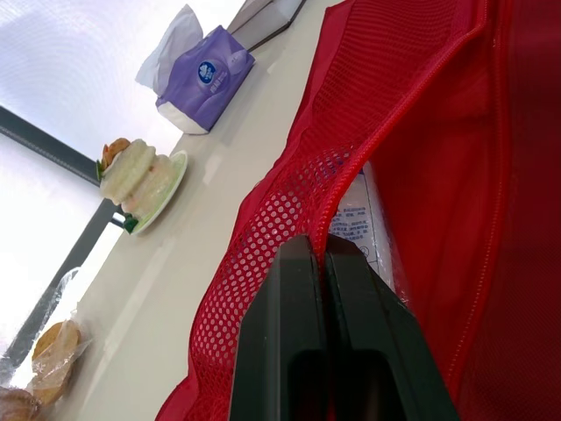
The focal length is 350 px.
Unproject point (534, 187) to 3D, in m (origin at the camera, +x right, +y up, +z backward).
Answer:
(0.084, 0.008, -0.114)

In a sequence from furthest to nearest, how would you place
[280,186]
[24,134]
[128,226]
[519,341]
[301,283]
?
[24,134], [128,226], [280,186], [519,341], [301,283]

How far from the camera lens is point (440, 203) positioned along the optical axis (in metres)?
0.132

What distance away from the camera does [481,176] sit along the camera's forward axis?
0.417 feet

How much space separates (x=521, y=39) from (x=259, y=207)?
13.2 cm

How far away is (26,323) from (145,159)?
1.286ft

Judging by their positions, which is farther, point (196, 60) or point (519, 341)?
point (196, 60)

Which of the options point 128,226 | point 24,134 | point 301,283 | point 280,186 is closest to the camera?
point 301,283

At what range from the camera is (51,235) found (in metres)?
0.589

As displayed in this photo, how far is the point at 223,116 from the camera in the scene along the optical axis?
435 millimetres

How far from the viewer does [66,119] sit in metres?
0.621

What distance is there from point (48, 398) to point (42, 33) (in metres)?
0.600

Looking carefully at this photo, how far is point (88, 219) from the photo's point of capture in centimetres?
62.3

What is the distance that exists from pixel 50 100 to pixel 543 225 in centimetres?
73.5

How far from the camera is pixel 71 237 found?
60.4 cm

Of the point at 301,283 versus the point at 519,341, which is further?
the point at 519,341

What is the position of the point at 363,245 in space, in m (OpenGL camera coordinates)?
(0.026, -0.011, -0.112)

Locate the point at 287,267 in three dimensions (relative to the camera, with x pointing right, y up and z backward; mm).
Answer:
(1, -12, -73)

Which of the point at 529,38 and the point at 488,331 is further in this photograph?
the point at 529,38

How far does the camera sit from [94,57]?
2.083ft

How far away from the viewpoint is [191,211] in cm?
33.2

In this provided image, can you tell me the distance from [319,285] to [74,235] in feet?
2.167

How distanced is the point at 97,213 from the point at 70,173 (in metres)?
0.089
